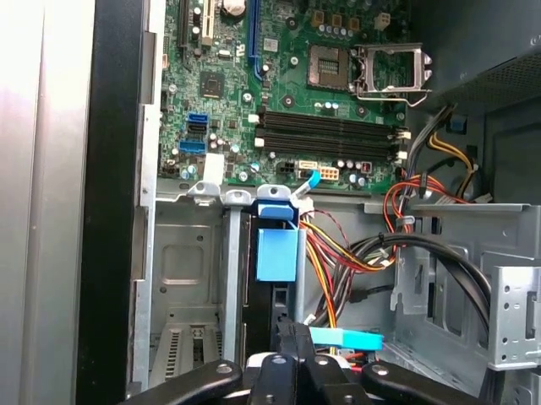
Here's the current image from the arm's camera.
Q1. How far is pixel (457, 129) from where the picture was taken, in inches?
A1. 14.2 in

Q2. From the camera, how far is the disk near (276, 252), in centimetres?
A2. 16.6 cm

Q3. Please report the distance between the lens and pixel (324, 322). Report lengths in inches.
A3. 10.2 in

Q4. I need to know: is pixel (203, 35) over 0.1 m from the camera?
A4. yes

